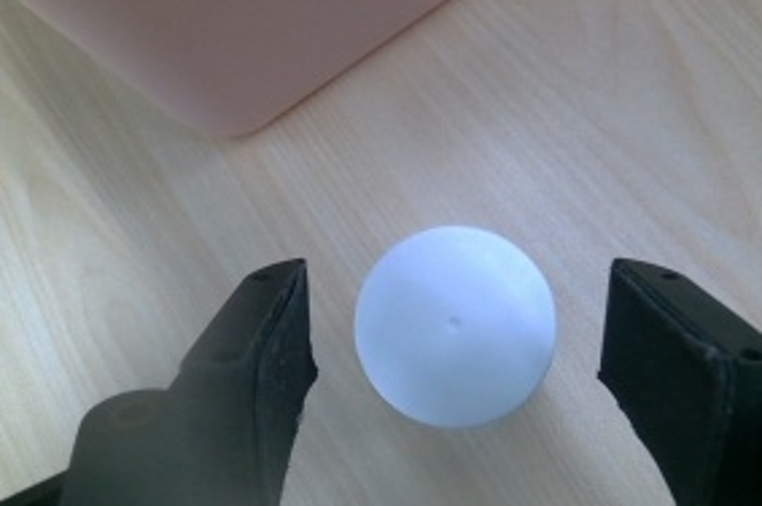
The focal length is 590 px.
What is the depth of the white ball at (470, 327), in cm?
11.5
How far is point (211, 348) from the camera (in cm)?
7.4
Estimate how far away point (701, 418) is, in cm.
7.2
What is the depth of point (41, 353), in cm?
18.1
